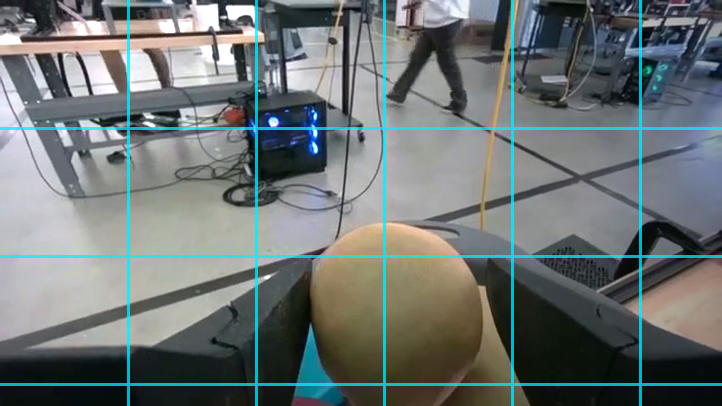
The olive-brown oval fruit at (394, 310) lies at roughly nine centimetres from the camera.
